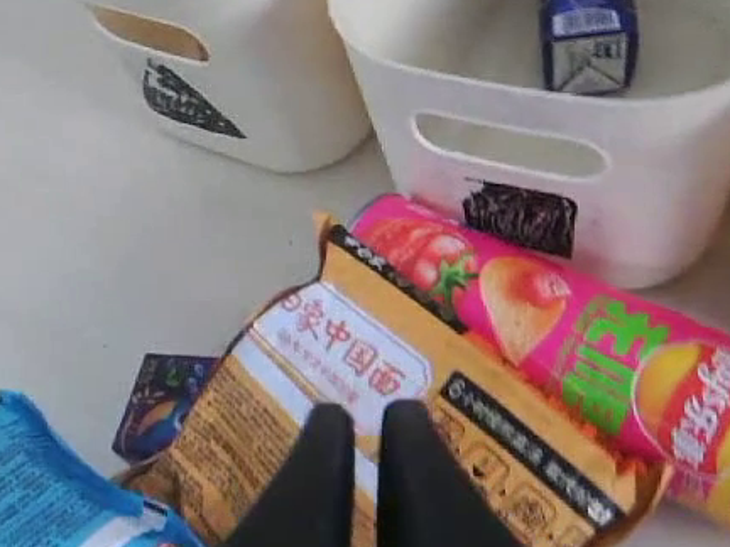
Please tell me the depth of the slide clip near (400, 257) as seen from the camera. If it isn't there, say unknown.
unknown
